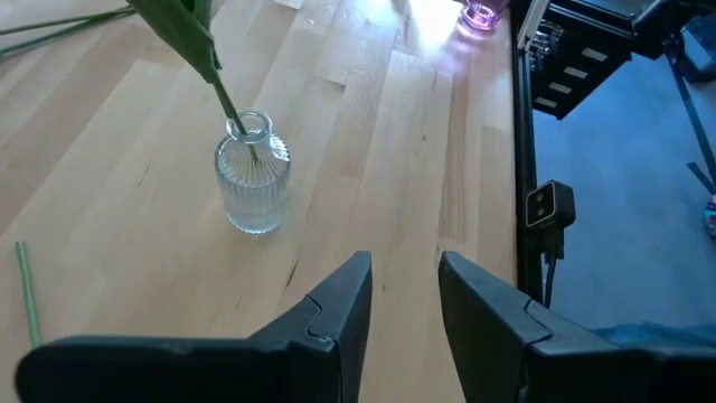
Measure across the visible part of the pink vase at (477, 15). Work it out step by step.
Real span ≈ 6.4 cm
Edge pixels: (461, 15), (501, 15)
Span in the image = 501 - 461 = 40 px
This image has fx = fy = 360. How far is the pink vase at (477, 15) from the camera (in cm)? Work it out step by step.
Depth = focal length · real span / span in the image = 360 · 6.4 / 40 = 57.6 cm
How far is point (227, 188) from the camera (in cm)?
28.7
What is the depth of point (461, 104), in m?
0.495
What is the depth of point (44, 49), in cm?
38.0
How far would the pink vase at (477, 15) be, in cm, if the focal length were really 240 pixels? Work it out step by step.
Depth = focal length · real span / span in the image = 240 · 6.4 / 40 = 38.4 cm
